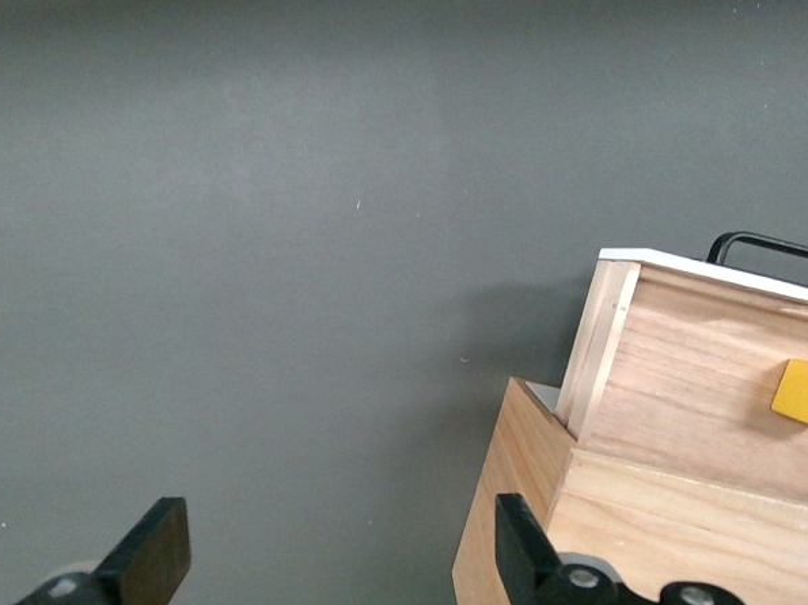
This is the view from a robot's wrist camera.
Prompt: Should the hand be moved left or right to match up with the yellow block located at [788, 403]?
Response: right

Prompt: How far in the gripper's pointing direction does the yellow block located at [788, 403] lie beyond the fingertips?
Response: 27.2cm

